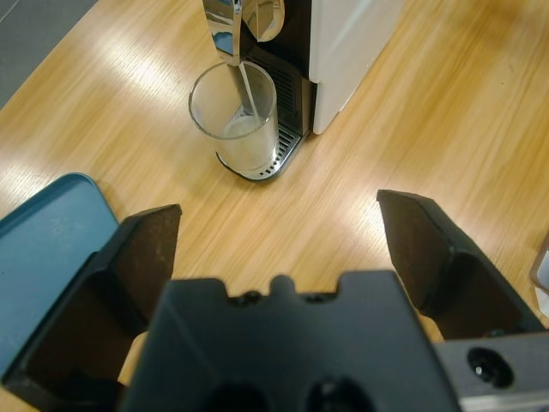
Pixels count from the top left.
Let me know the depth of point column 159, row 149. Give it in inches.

Maybe 12.8 in.

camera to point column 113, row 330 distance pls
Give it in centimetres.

Looks like 7.7 cm.

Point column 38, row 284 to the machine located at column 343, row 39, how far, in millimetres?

Close to 414 mm.

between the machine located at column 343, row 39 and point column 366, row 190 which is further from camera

Point column 366, row 190.

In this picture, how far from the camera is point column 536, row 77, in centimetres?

Roughly 30.8 cm from the viewpoint.

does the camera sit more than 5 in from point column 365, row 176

yep

